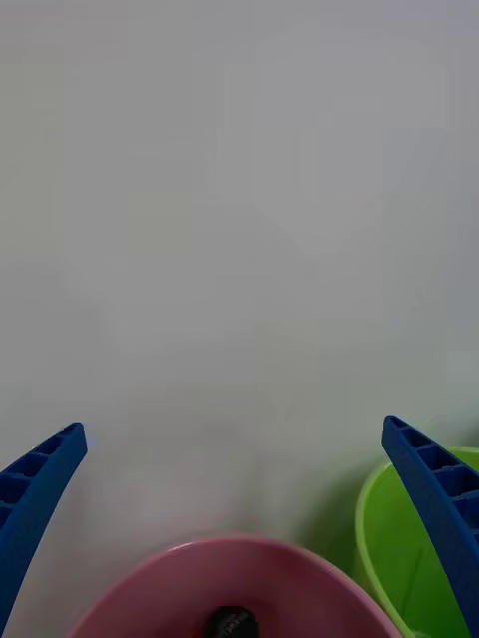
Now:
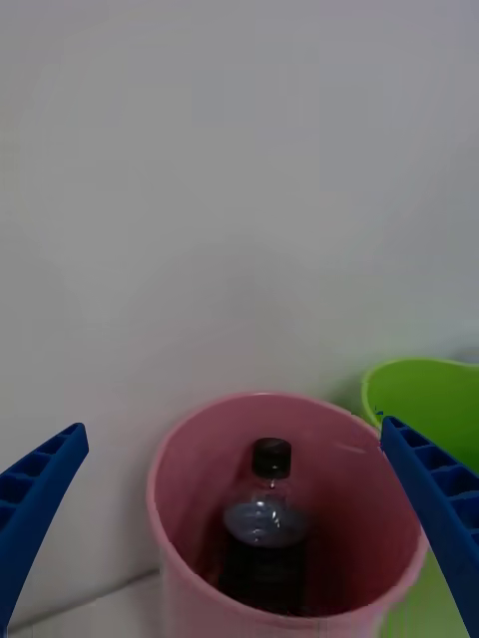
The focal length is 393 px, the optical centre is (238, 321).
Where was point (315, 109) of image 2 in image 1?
[235, 143]
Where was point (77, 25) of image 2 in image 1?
out of view
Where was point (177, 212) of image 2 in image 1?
[34, 320]
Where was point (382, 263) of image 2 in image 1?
[370, 337]
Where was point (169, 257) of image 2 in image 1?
[35, 382]
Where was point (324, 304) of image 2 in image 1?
[293, 401]
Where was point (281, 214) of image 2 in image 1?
[206, 298]
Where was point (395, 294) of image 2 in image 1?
[393, 371]
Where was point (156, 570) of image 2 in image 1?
out of view
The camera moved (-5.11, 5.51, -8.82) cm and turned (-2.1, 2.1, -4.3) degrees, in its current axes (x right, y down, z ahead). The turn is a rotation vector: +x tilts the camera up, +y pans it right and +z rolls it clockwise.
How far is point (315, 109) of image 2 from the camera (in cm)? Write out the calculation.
Match in image 1: (235, 143)
Lens distortion: small
With the camera's turn undone = (235, 143) rotated by (2.1, -2.1, 4.3) degrees = (235, 125)
Disparity in x = 235 - 315 = -80 px
Pixels from centre = 235 - 238 = -3 px
Depth = (focal length × move right - pixels from centre × move ahead) / disparity = (393 × (-5.11) - (-3) × (-8.82)) / (-80) = (-2008.23 - 26.46) / (-80) = -2034.69 / (-80) = 25.4 cm
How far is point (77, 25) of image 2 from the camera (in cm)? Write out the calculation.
Match in image 1: out of view, so can't triangulate
Depth by eye ≈ 18.8 cm
